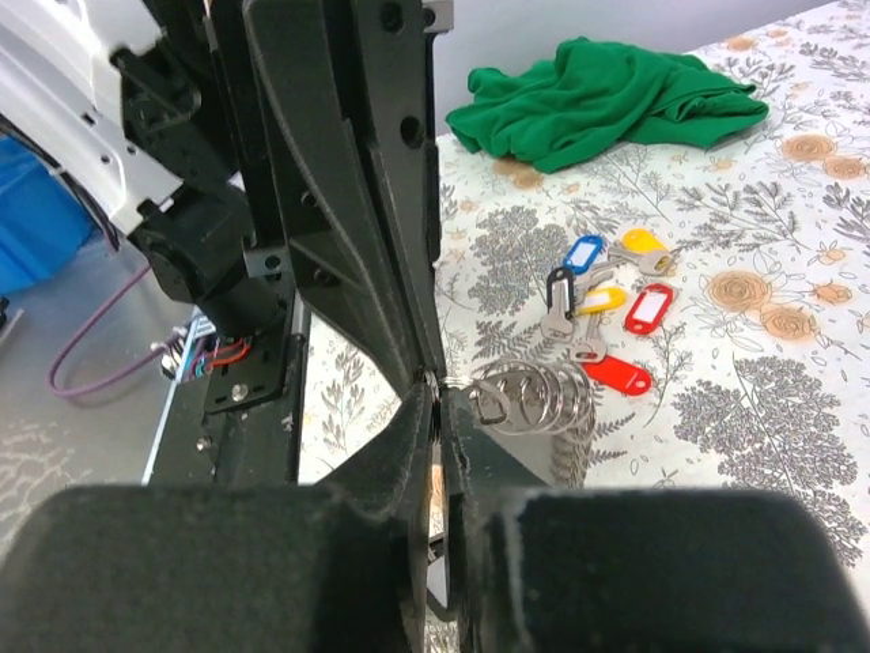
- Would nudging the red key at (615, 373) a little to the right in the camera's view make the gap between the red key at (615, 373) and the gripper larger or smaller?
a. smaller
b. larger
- b. larger
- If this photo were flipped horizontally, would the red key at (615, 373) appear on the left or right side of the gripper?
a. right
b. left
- b. left
